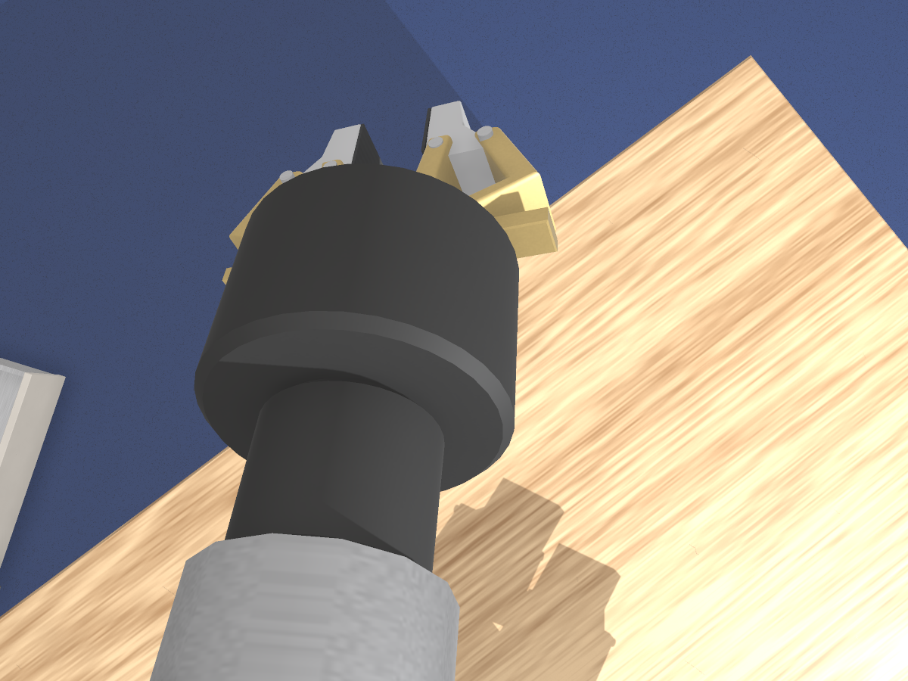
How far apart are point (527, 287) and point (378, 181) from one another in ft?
1.456

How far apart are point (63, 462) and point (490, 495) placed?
3.253 ft

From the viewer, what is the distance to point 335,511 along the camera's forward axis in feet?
0.508

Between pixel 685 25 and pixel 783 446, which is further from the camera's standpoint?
pixel 685 25

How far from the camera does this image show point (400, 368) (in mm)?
174

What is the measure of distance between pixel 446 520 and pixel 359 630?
486mm

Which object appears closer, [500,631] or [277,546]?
[277,546]

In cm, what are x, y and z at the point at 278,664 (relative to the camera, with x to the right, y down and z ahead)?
(-2.9, 5.3, 13.1)

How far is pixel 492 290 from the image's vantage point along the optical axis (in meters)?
0.191

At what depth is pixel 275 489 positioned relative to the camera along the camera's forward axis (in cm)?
16.0

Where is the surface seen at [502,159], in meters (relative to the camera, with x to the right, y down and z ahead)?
(0.014, -0.050, 0.223)

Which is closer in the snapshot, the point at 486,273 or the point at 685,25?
the point at 486,273

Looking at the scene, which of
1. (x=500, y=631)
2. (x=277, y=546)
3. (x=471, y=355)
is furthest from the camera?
(x=500, y=631)

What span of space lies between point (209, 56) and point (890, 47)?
1.183 meters

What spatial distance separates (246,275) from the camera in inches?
7.28

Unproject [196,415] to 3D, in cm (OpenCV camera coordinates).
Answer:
(-43.1, 12.6, 134.2)

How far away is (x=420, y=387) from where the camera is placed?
0.588 ft

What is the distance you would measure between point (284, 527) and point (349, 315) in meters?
0.044

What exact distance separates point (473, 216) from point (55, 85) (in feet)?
4.711

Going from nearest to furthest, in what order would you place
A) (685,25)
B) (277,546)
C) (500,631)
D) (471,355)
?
(277,546) → (471,355) → (500,631) → (685,25)

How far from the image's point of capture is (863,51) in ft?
4.573

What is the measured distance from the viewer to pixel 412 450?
0.172 meters

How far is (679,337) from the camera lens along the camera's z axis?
24.67 inches
